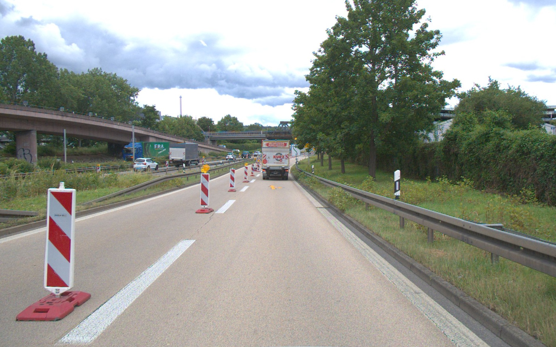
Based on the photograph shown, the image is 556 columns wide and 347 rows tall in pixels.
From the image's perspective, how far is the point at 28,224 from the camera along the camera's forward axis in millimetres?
11589

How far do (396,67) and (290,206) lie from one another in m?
13.9

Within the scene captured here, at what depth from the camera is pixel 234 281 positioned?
21.7 ft

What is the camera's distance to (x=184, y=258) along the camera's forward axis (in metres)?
8.26

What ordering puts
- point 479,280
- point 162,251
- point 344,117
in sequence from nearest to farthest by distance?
point 479,280, point 162,251, point 344,117

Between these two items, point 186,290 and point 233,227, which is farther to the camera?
point 233,227

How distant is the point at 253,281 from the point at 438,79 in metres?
25.8

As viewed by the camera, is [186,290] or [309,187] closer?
[186,290]

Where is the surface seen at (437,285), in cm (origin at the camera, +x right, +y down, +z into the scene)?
(212, 141, 637)

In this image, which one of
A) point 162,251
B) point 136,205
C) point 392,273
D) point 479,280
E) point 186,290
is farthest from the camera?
point 136,205

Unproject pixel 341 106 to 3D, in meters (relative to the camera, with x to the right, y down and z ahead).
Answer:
(3.91, -3.97, 29.71)

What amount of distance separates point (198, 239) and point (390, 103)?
64.4 feet

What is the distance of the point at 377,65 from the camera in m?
33.5

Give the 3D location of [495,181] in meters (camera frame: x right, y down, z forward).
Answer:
(9.31, 0.33, 20.44)

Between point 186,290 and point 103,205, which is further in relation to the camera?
point 103,205

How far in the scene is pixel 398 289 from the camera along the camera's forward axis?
6193mm

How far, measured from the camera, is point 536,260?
16.4 ft

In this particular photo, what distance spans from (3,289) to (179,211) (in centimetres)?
1026

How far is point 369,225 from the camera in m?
11.5

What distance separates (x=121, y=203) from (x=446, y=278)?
14636 millimetres

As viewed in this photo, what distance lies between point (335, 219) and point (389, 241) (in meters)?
4.96

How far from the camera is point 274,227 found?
12623 millimetres

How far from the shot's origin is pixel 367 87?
90.5 feet
